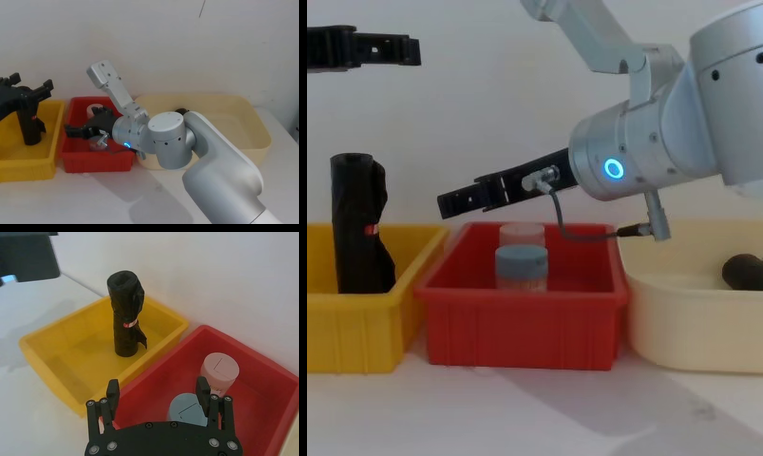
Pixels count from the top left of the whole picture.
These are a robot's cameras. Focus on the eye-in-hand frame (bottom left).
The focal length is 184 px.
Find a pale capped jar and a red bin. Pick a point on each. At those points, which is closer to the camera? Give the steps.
Pale capped jar: pixel (219, 369), depth ≈ 25.3 cm
Red bin: pixel (262, 371), depth ≈ 29.1 cm
Depths: 25.3 < 29.1
Closer to the camera: pale capped jar
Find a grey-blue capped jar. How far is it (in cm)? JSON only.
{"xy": [187, 409], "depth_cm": 21.1}
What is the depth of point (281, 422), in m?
0.219
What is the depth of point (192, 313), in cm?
35.5
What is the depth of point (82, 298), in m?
0.494
